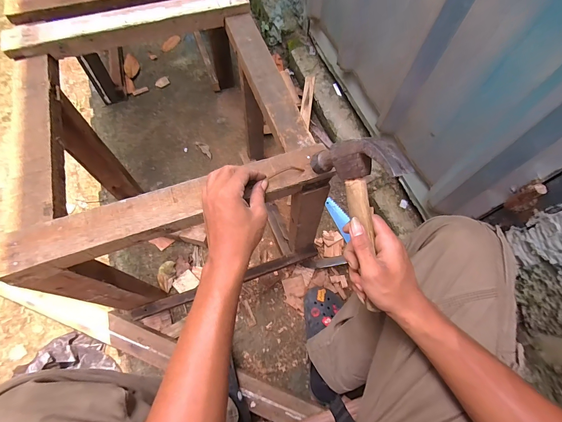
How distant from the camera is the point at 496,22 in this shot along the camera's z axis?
0.454 meters

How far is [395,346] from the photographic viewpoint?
392 mm

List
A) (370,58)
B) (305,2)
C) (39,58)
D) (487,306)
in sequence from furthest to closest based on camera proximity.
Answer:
(305,2) → (370,58) → (39,58) → (487,306)

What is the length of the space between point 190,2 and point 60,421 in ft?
2.271

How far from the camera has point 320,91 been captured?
0.999 metres

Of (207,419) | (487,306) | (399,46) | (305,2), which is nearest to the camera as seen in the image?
(207,419)

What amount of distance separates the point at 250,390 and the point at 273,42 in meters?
1.182

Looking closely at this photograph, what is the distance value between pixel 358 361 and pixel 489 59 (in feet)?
1.890

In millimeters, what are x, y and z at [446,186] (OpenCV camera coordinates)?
(377, -56, 659)

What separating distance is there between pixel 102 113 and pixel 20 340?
0.733 meters

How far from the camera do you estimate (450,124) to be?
0.600m

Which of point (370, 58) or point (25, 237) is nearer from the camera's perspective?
point (25, 237)

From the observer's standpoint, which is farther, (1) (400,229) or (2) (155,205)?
(1) (400,229)

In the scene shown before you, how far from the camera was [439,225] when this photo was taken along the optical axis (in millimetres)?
413

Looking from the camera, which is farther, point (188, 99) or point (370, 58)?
point (188, 99)

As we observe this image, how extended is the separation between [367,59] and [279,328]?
29.22 inches

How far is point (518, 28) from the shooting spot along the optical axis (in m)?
0.429

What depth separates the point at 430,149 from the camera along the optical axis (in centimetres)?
67.9

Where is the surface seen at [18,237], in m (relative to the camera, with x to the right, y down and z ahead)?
(-0.333, 0.033, 0.366)

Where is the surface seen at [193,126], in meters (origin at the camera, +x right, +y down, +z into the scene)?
(-0.301, -0.290, 0.992)

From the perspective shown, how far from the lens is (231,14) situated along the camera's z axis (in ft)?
1.955

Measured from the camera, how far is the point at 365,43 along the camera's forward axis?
75.8 centimetres

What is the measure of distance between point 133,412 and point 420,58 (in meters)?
0.738
